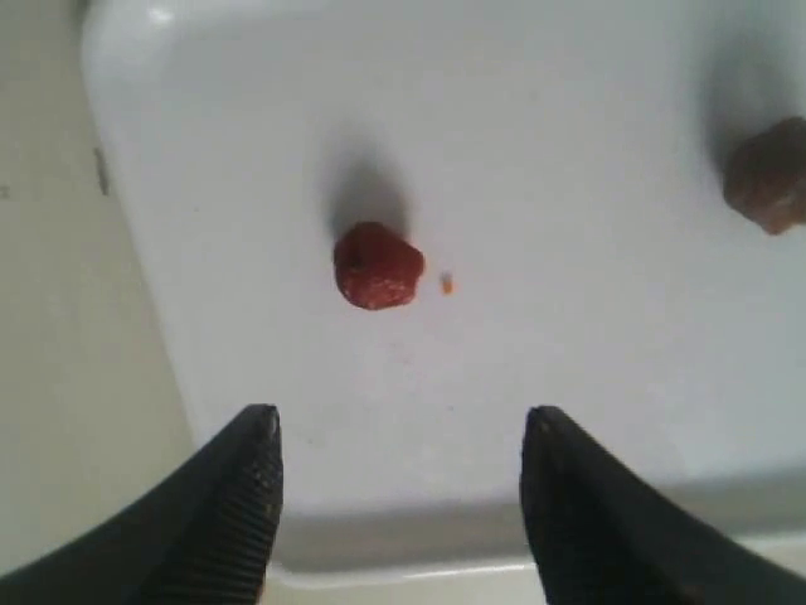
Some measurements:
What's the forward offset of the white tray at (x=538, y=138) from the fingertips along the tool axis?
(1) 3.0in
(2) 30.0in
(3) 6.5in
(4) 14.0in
1
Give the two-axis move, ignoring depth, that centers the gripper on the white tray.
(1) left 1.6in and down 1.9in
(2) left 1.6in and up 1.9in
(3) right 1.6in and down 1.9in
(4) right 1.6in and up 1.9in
4
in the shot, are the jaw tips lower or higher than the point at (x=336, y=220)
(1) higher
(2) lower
2
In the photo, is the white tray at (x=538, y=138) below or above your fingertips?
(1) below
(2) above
2
